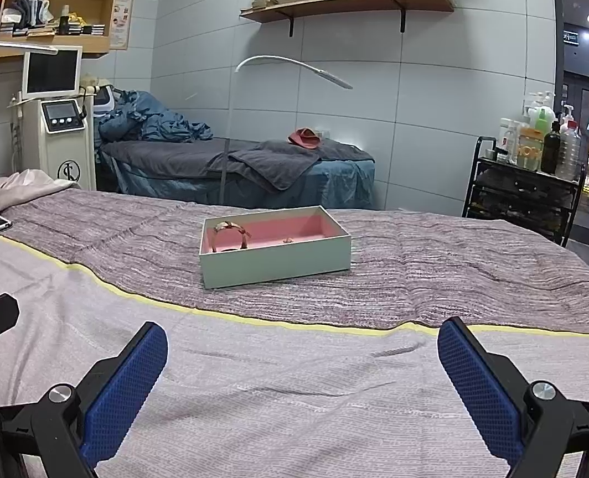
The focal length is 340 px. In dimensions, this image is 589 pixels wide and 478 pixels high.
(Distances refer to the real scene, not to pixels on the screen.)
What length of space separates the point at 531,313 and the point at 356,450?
0.303 meters

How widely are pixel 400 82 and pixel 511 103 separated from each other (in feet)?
1.774

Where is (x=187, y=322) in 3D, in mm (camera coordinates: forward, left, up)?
(350, 116, -92)

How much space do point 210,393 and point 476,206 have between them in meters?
0.964

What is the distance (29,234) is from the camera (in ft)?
1.706

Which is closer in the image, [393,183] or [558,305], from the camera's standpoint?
[558,305]

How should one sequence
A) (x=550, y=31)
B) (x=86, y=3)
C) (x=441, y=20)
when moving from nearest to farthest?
(x=550, y=31) → (x=441, y=20) → (x=86, y=3)

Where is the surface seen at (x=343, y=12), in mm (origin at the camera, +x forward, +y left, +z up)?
(1494, -253, 1195)

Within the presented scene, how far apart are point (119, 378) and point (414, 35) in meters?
1.704

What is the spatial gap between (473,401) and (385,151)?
1627 millimetres

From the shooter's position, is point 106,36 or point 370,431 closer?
point 370,431

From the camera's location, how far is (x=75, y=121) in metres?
1.366

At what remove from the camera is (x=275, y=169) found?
1.139 metres

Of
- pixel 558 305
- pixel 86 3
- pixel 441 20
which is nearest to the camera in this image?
pixel 558 305

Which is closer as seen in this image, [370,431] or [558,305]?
[370,431]

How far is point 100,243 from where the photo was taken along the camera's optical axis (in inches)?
20.62

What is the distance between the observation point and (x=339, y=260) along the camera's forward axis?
456 millimetres

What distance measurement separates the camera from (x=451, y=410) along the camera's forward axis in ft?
0.696

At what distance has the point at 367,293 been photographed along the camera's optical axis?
40.3cm

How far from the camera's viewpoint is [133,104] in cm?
184.6

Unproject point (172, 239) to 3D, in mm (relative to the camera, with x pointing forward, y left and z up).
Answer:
(575, 215, -2)

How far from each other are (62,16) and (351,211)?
192.5 cm

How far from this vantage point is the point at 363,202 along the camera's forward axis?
138.3cm
